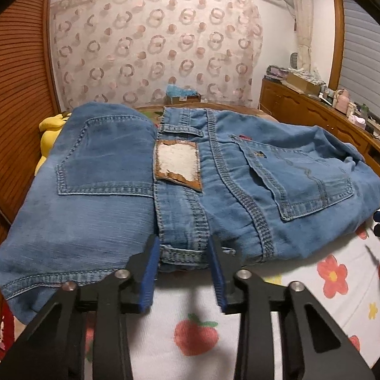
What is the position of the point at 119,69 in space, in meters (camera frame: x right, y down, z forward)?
(-0.694, -1.217, 1.421)

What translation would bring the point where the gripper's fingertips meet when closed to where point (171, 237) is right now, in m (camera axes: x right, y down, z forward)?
(-0.008, -0.005, 0.001)

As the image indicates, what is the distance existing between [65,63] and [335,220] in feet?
7.152

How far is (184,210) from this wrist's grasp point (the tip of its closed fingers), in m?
0.031

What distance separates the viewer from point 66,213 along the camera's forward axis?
0.394 ft

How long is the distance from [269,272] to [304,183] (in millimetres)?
106

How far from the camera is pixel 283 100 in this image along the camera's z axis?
157.7 cm

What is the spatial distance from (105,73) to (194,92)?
0.954 meters

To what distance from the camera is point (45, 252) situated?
9.5 cm

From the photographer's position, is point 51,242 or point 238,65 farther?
point 238,65

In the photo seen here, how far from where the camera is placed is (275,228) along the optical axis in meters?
0.142

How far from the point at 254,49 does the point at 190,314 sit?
2.300m

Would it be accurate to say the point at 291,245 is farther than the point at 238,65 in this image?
No

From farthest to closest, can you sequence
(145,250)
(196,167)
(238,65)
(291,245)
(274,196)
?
(238,65) → (196,167) → (274,196) → (291,245) → (145,250)

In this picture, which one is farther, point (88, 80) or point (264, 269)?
point (88, 80)

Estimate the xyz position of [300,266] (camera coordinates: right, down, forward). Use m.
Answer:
(0.117, 0.078, 0.152)

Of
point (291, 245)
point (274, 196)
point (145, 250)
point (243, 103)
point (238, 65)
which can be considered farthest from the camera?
point (243, 103)

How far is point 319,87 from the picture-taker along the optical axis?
1243mm

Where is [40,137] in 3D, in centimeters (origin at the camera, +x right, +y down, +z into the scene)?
(-73.2, -26.9, 64.3)

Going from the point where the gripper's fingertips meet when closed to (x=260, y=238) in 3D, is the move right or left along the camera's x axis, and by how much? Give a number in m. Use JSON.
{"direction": "right", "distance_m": 0.063}

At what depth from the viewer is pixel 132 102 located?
1.698 meters

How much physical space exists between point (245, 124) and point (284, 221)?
175 millimetres

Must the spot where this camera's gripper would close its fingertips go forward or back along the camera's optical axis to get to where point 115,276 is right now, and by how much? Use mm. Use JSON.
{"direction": "back", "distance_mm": 60}

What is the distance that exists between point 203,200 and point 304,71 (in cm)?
218.0

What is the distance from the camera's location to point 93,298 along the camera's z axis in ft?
0.191

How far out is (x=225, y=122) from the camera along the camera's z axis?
256 millimetres

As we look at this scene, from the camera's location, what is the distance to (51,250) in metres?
0.097
